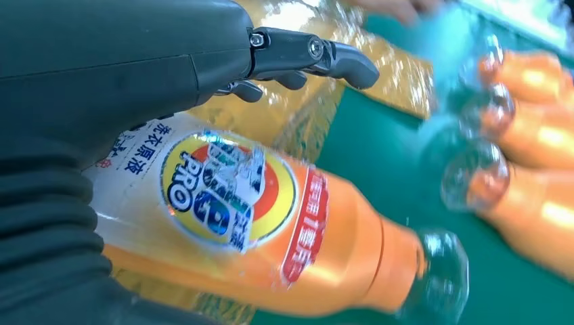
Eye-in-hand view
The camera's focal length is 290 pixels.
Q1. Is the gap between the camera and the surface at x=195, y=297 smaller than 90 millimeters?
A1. No

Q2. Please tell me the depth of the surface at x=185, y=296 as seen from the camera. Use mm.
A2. I'd say 192 millimeters.

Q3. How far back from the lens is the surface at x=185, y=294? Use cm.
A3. About 19.2 centimeters from the camera.

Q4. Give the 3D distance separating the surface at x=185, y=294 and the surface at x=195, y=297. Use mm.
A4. 6 millimeters or so.

